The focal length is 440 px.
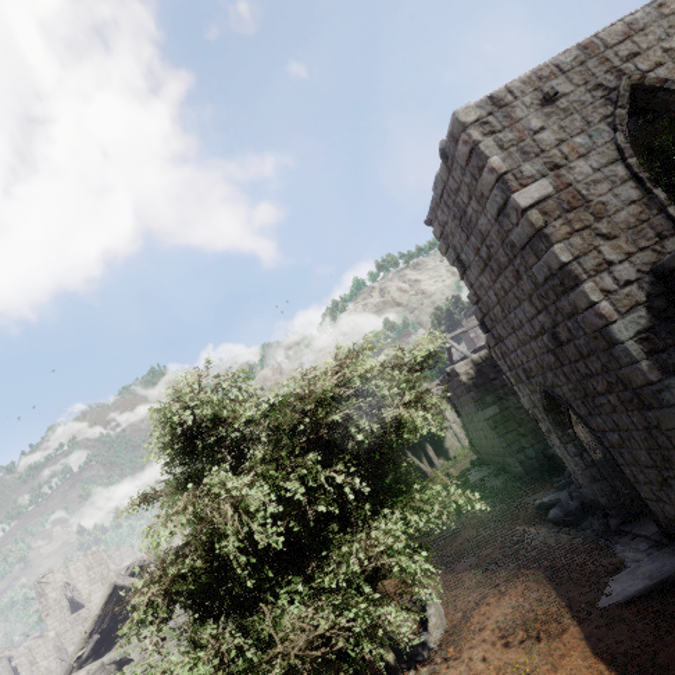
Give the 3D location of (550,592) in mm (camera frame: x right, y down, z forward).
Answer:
(4646, 5645, 9850)

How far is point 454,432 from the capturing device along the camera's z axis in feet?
105

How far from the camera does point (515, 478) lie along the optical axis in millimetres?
18449

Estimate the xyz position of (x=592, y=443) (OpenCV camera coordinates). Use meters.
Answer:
(6.63, 2.85, 12.08)

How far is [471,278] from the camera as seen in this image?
41.3ft

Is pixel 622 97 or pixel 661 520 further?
pixel 661 520

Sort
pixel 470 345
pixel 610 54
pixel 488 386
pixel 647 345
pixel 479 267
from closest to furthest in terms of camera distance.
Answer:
pixel 647 345 < pixel 610 54 < pixel 479 267 < pixel 488 386 < pixel 470 345

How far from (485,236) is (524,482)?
442 inches

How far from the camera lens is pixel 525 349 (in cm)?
1175

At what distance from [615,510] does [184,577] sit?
1121 cm

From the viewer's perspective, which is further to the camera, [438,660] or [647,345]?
[438,660]

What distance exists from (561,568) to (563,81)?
34.7ft

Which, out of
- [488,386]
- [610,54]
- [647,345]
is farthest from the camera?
[488,386]

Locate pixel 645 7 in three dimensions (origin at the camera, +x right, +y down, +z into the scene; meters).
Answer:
(5.96, -6.41, 9.62)

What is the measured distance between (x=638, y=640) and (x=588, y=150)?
8.87m

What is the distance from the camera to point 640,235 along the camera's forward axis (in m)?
8.51

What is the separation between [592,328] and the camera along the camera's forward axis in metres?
8.60

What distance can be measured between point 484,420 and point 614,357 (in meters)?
10.6

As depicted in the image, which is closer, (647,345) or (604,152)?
(647,345)

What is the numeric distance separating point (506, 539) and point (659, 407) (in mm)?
7205

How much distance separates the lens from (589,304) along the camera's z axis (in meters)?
8.34

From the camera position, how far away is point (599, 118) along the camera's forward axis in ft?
29.9

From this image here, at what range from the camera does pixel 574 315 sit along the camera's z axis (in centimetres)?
905
